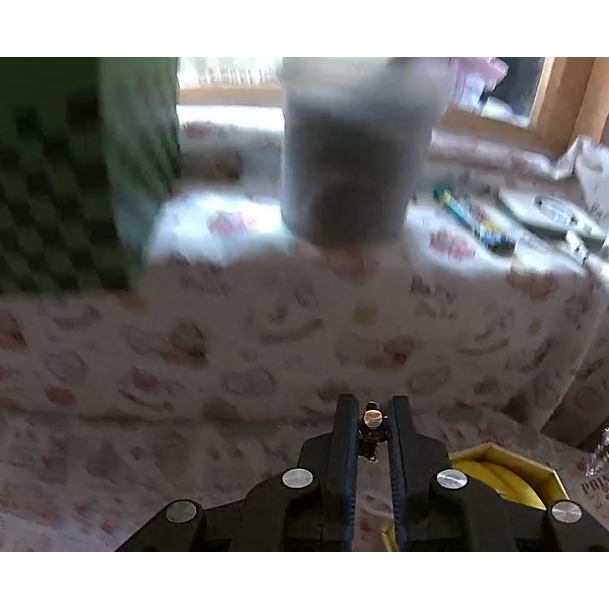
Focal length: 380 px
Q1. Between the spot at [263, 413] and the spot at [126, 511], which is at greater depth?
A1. The spot at [263, 413]

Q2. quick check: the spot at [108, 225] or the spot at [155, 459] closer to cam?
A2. The spot at [108, 225]

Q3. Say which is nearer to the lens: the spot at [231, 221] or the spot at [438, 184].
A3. The spot at [231, 221]

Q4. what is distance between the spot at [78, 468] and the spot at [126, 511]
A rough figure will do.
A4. Around 52 millimeters

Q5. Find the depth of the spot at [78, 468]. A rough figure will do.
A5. Around 222 millimeters

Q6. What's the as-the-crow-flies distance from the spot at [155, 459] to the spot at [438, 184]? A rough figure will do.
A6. Around 294 millimeters

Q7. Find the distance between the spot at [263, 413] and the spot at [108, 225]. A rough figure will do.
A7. Around 176 millimeters

